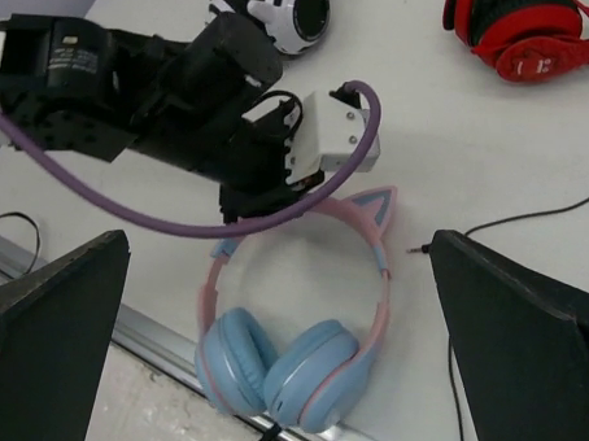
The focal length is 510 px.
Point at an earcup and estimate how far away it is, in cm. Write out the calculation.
Position in the image: (313, 356)
Endpoints: (270, 413), (342, 325)
Span in pixels = sqrt((342 - 270)^2 + (413 - 325)^2) = 114 px
Actual span: about 8.4 cm
Distance = focal length * actual span / span in pixels = 510 * 8.4 / 114 = 37.6 cm
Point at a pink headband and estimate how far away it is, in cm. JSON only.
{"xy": [365, 212], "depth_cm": 45.8}
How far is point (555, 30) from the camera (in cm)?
42.5
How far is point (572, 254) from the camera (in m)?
0.40
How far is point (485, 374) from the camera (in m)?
0.11
